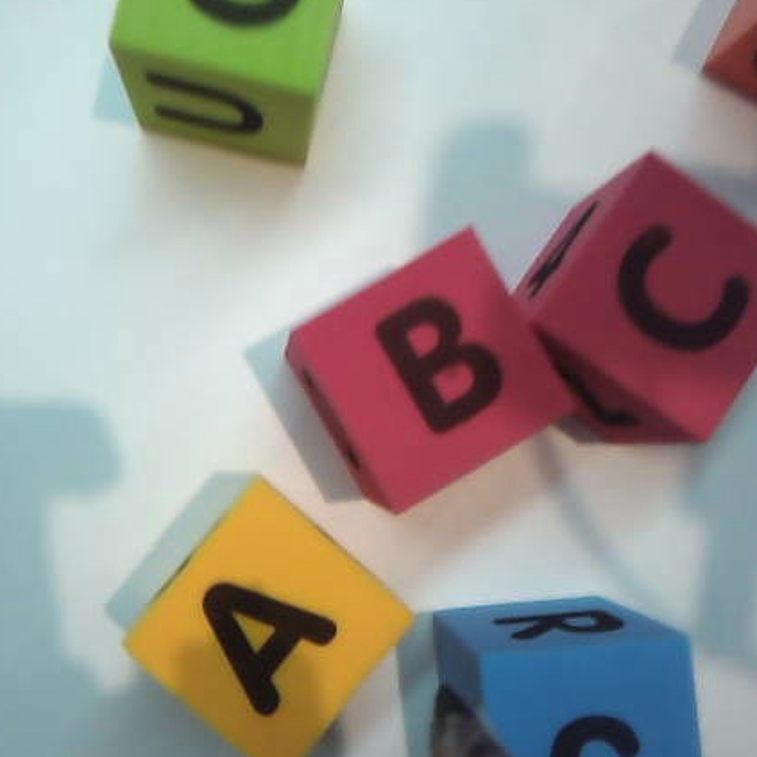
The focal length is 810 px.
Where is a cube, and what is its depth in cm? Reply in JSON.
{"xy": [219, 40], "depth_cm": 19.5}
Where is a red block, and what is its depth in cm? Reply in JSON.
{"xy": [426, 374], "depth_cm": 19.3}
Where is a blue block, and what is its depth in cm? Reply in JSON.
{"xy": [577, 682], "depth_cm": 18.9}
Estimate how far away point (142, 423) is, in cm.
24.0
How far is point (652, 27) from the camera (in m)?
0.251
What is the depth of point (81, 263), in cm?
24.2
